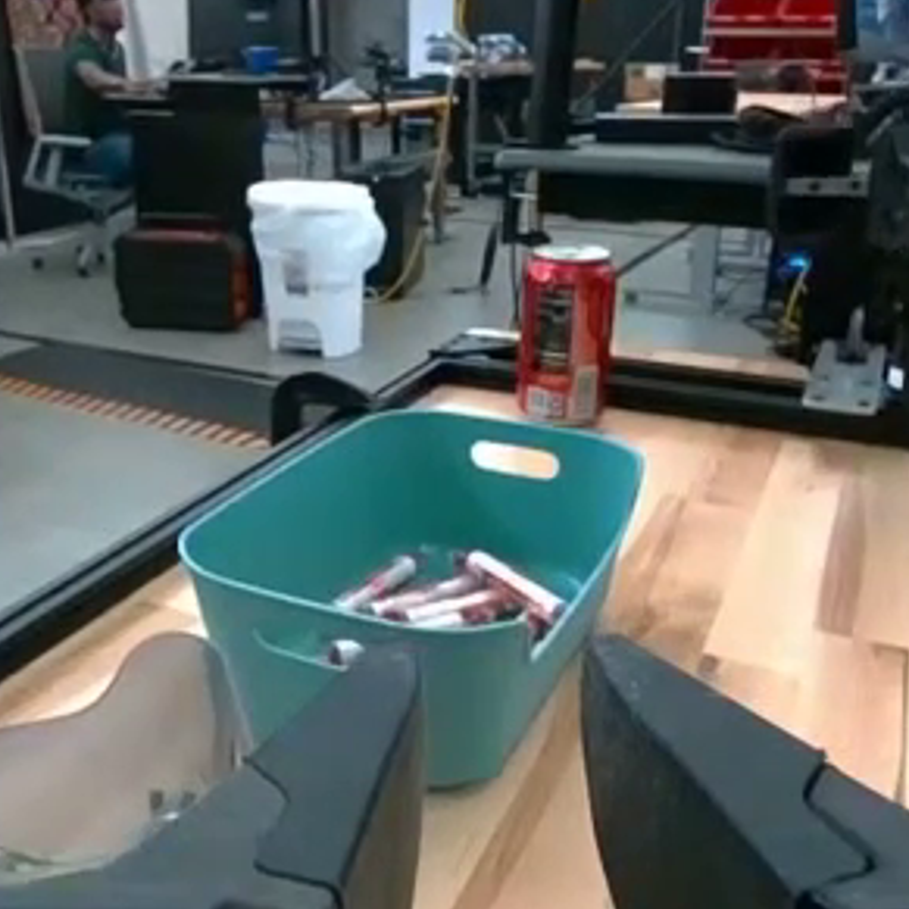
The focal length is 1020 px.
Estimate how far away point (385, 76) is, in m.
4.761
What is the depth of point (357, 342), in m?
4.107
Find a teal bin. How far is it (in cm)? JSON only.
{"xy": [407, 488], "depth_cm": 52.8}
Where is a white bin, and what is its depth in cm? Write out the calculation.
Pixel: (317, 226)
Opposite edges: (263, 275), (377, 257)
Size in the image = sqrt((377 - 263)^2 + (275 - 257)^2) = 115 px
True size: about 45.3 cm
Distance = focal length * true size / size in the image = 1020 * 45.3 / 115 = 401.8 cm
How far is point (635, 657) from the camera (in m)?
0.098
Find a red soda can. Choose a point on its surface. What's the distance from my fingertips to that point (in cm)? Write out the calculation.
Where the fingertips would meet: pixel (505, 677), depth: about 11.0 cm
Red soda can: pixel (573, 276), depth: about 68.8 cm
Forward = object depth - fingertip depth = 68.8 - 11.0 = 57.8 cm
Right of the fingertips: about 10.0 cm
Down from the fingertips: about -17.1 cm
Distance = sqrt(forward^2 + right^2 + down^2) = sqrt(57.8^2 + 10.0^2 + (-17.1)^2) = 61.1 cm
